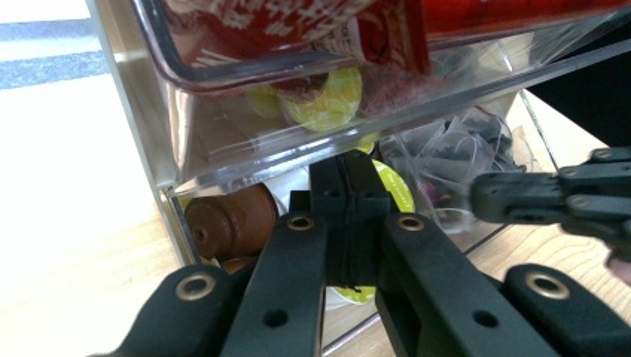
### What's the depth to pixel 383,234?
~80 millimetres

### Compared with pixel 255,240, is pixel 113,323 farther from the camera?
yes

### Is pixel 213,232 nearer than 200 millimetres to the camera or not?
yes

